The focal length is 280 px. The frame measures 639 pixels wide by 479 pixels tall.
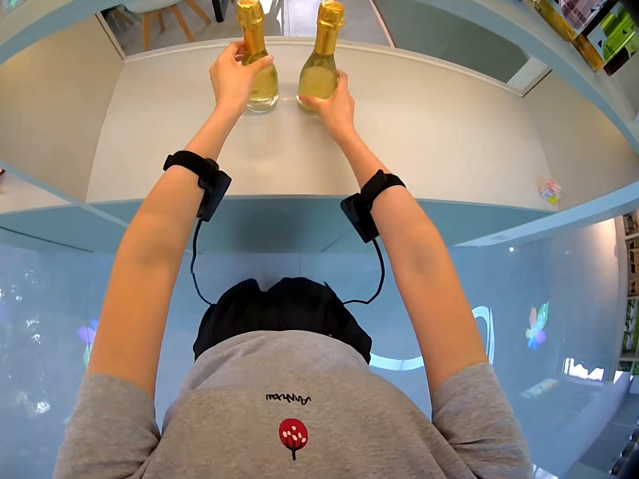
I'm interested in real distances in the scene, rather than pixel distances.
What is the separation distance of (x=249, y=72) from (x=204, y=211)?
20.5cm

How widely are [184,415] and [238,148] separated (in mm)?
422

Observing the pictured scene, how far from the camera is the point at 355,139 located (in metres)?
0.371

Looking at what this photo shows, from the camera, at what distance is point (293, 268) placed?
134.1 cm

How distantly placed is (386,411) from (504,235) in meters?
1.375

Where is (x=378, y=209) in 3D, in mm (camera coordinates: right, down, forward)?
(73, -37, 336)

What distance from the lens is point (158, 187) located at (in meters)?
0.243

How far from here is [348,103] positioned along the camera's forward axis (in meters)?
0.404

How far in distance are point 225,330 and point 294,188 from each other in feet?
0.850

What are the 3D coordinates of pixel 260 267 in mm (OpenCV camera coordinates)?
(-285, 136, 1315)

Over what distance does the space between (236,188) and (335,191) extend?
17.4 centimetres

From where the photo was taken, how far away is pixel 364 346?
430mm

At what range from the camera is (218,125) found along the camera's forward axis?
0.969 ft

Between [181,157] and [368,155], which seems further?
[368,155]

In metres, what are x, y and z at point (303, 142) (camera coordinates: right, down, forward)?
(-0.025, -0.175, 0.476)

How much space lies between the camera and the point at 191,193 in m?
0.264

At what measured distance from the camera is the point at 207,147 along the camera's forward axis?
289mm

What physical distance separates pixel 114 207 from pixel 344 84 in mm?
472

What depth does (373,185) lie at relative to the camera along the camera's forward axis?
13.18 inches
